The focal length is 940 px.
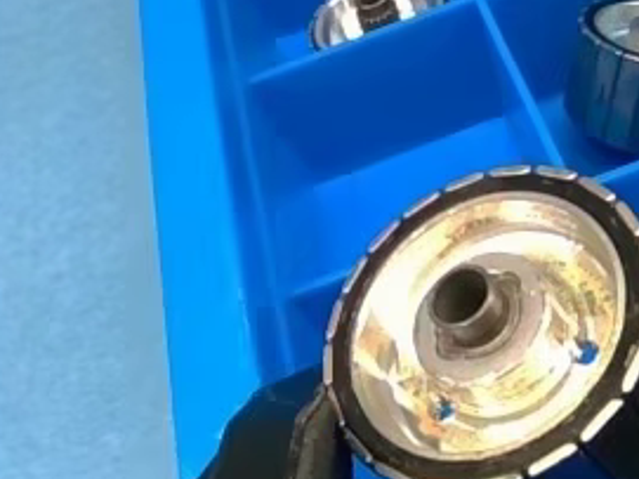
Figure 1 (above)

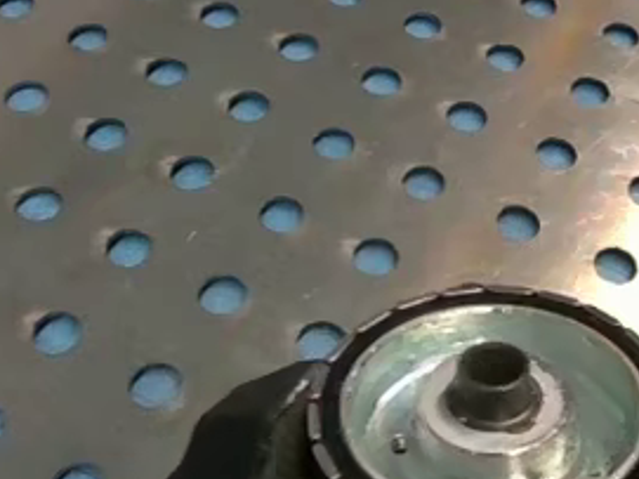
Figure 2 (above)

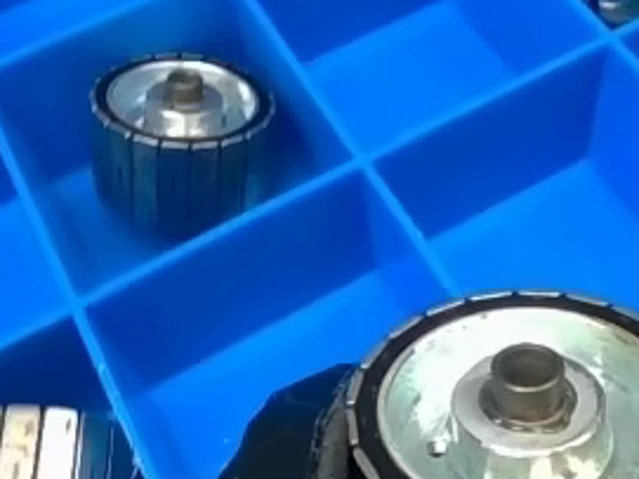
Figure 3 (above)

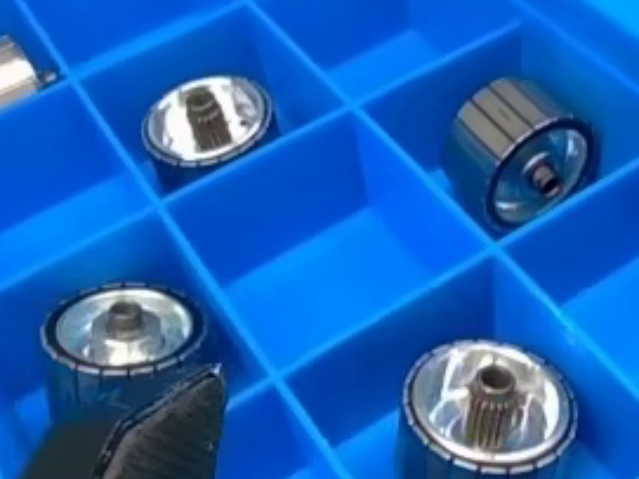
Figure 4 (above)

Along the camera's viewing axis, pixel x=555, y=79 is 0.229 m out.
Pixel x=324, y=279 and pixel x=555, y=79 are 0.077 m apart.
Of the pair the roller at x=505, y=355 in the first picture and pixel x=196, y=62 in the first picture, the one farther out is pixel x=196, y=62 in the first picture.
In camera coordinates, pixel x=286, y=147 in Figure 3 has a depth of 0.190 m.
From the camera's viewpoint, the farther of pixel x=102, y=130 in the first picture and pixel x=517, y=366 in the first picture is pixel x=102, y=130 in the first picture.
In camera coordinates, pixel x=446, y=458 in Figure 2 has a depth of 0.092 m.
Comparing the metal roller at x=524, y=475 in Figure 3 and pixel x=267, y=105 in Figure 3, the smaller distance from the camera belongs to the metal roller at x=524, y=475 in Figure 3.
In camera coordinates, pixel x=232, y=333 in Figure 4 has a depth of 0.198 m.
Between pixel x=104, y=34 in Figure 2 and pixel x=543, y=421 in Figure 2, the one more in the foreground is pixel x=543, y=421 in Figure 2.
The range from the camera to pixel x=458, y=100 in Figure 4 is 0.236 m.
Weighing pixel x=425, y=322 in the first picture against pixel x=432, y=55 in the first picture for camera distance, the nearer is pixel x=425, y=322 in the first picture.
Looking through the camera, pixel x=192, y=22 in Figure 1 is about 0.180 m away.
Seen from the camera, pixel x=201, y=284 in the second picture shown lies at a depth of 0.131 m.
